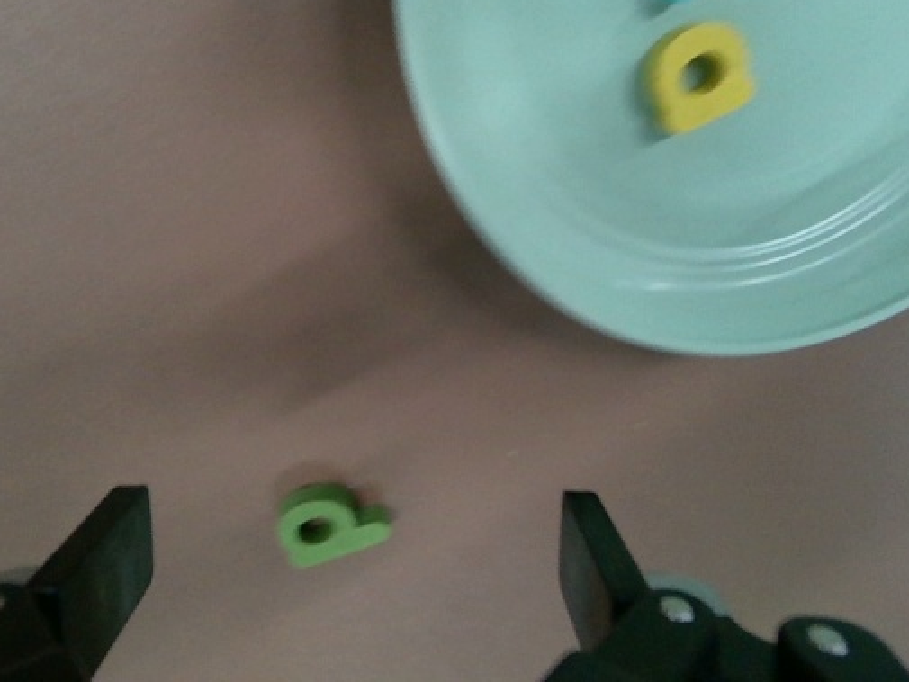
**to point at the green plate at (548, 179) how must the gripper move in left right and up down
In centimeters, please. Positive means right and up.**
+4.7, +7.6

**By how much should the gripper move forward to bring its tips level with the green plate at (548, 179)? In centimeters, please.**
2.5

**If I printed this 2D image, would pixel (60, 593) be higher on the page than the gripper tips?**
no

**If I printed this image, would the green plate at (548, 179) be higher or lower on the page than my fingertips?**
higher

